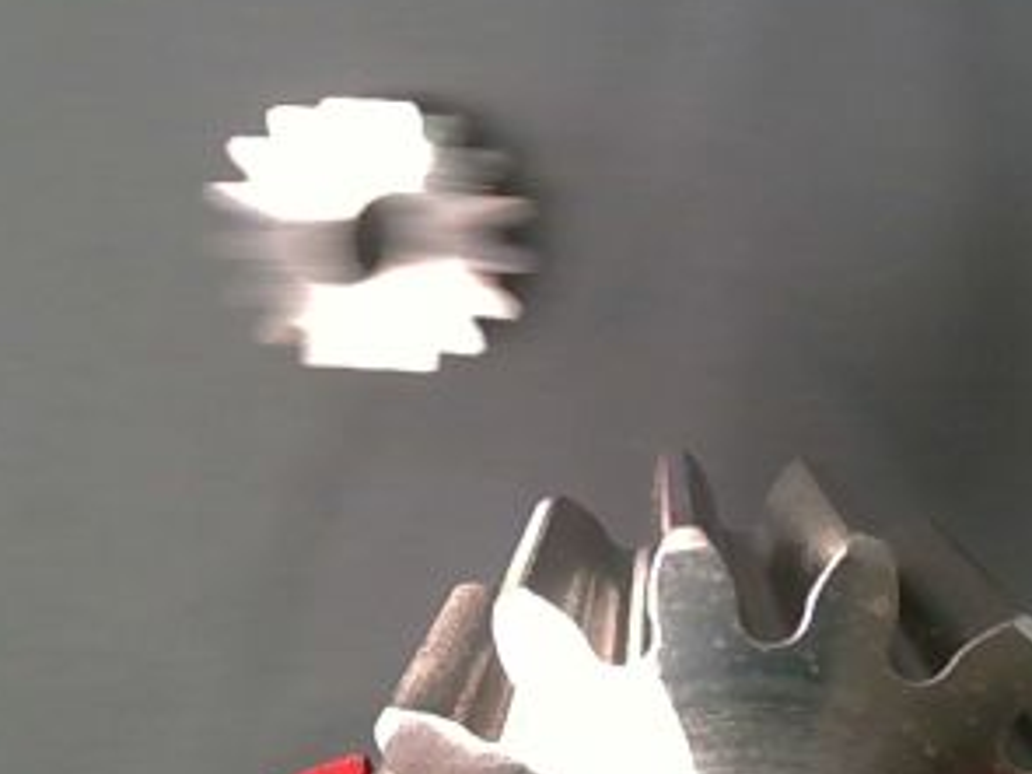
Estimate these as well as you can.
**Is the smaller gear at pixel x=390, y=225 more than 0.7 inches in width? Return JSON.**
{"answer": true}

